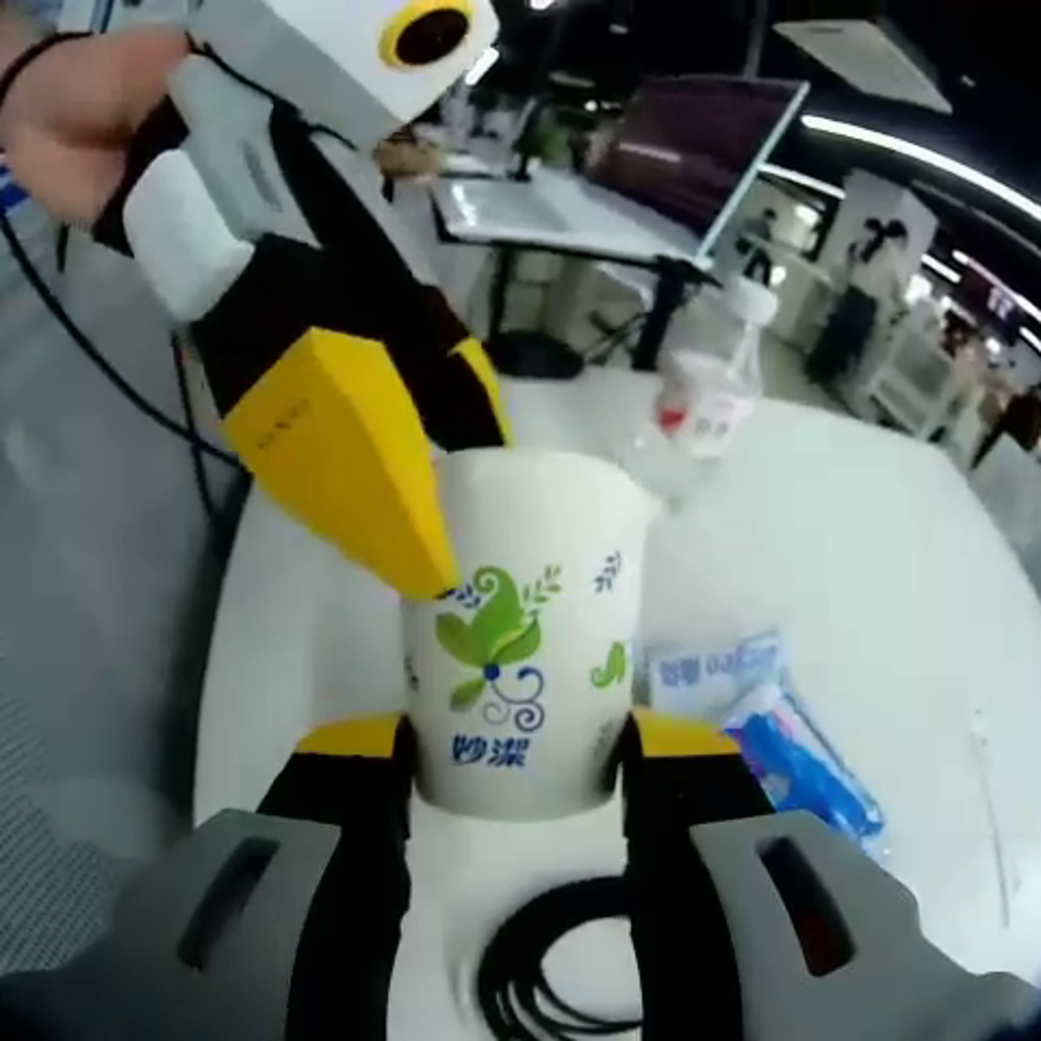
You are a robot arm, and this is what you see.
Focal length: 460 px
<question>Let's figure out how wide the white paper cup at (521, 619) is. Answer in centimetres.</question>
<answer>5.3 cm wide.</answer>
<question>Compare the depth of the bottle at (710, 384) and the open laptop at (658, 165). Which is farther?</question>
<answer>The open laptop, it's more distant.</answer>
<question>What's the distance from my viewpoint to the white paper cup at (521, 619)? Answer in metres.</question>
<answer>About 0.090 m.</answer>
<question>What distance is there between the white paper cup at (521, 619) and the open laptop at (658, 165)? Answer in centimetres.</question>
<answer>Best guess: 57.6 cm.</answer>
